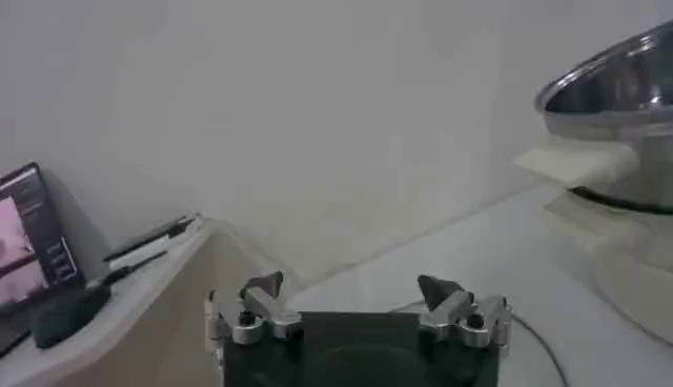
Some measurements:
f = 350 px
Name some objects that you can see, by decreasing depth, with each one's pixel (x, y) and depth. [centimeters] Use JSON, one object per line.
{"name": "laptop", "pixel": [38, 266], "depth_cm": 65.6}
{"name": "black computer mouse", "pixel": [62, 318], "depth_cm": 43.0}
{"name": "white electric cooking pot", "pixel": [609, 120], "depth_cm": 22.8}

